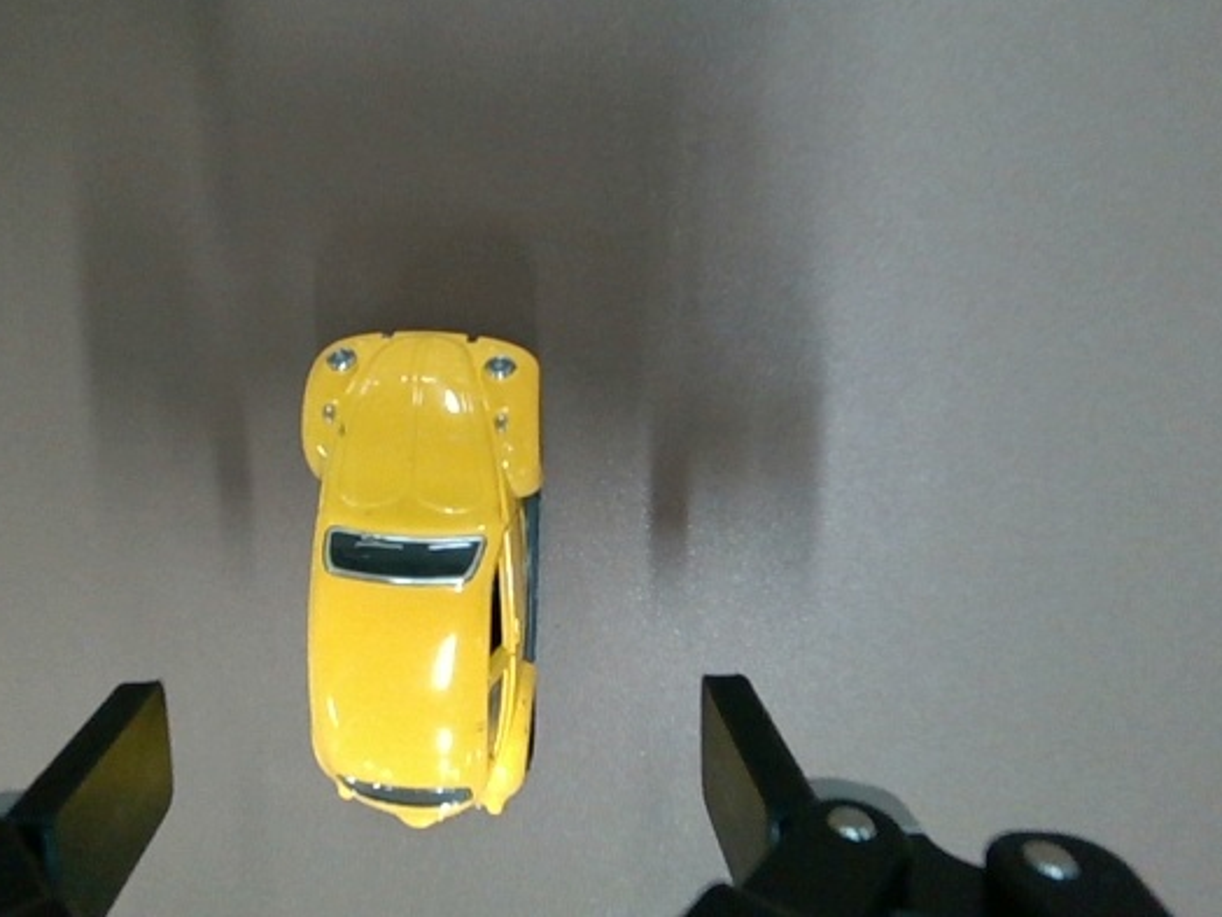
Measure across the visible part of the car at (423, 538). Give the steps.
Real size ≈ 8.6 cm
Endpoints: (419, 332), (429, 824)
Apparent size = √((429 − 419)² + (824 − 332)²) = 492 px
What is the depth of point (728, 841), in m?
0.132
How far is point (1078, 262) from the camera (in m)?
0.163
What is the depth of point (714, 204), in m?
0.170
